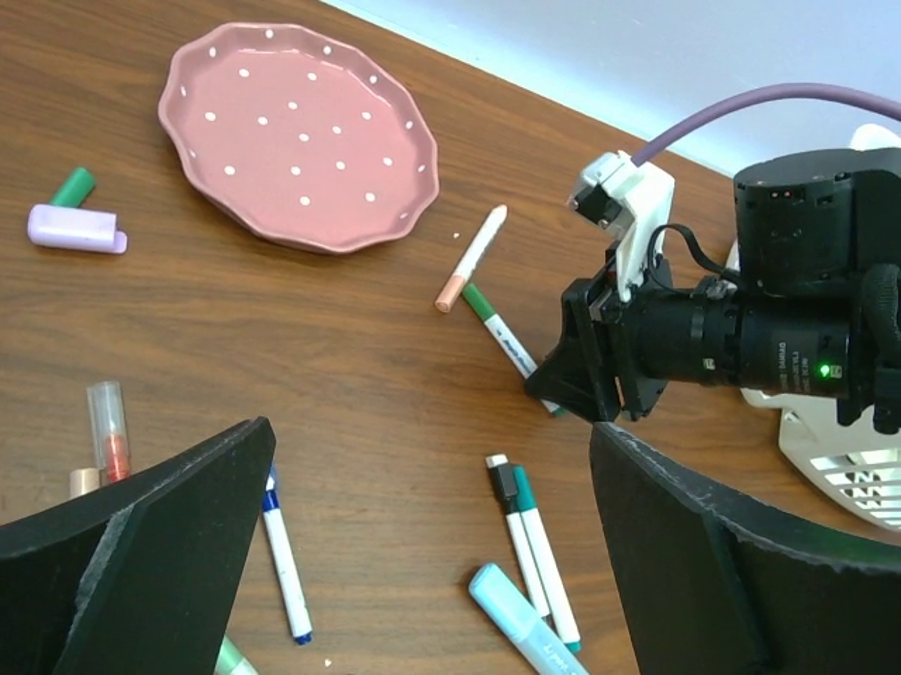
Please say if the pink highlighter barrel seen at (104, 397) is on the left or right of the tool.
The answer is left.
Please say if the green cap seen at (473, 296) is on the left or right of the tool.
The answer is right.
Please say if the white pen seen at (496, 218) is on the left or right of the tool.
The answer is right.
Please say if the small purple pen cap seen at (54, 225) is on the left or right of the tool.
The answer is left.
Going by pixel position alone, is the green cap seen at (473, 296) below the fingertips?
No.
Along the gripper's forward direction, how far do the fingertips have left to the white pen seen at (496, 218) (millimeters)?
Around 303 millimeters forward.
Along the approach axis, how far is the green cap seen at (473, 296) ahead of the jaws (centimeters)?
Close to 22.6 centimeters.
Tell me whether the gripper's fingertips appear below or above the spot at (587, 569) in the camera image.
The gripper's fingertips appear above the spot at (587, 569) in the camera image.
